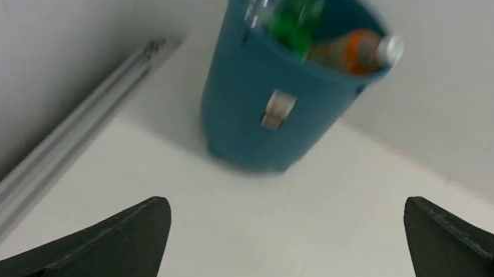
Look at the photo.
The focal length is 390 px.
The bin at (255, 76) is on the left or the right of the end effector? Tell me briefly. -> For the bin at (255, 76), it's left.
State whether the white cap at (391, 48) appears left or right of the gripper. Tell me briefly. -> Right for the white cap at (391, 48).
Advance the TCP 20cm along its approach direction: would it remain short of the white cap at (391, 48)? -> yes
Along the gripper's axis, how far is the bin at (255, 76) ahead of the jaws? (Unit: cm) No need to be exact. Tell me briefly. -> Roughly 30cm ahead of the tips.
